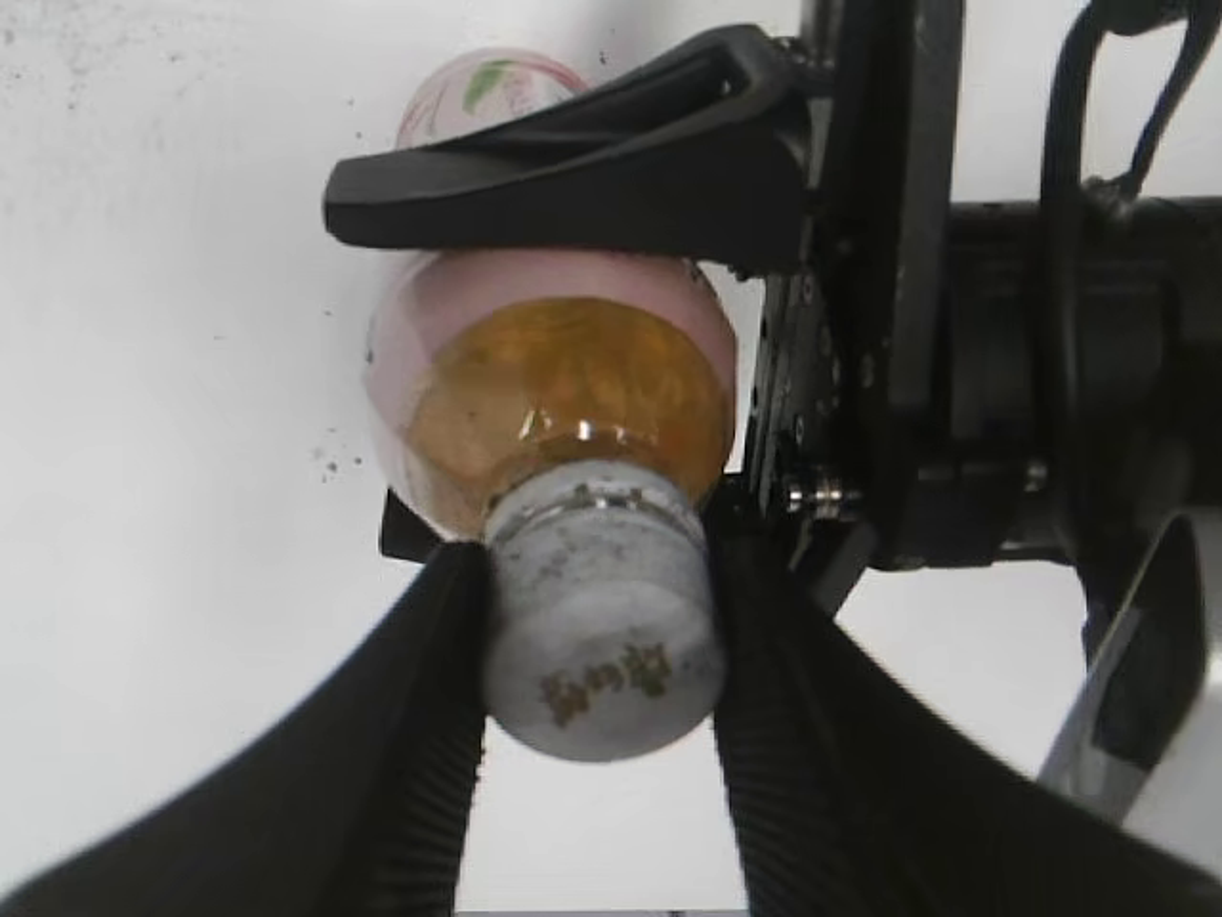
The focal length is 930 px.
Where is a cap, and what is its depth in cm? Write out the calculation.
Pixel: (602, 621)
Edge pixels: (604, 461), (604, 763)
Apparent span = 763 - 461 = 302 px
Real span ≈ 3.5 cm
Depth = focal length × real span / apparent span = 930 × 3.5 / 302 = 10.8 cm
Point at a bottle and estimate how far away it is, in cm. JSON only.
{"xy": [556, 413], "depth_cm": 12.6}
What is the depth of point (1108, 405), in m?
0.129
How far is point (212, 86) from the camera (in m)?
0.270
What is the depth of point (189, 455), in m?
0.319
